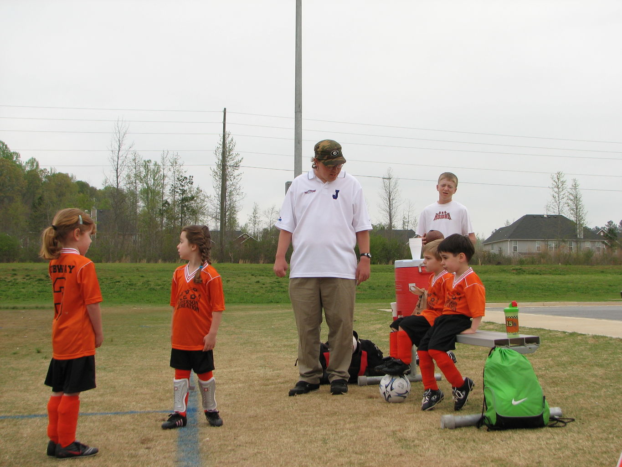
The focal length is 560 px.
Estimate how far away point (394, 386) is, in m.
4.516
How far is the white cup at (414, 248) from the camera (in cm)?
559.4
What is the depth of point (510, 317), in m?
4.012
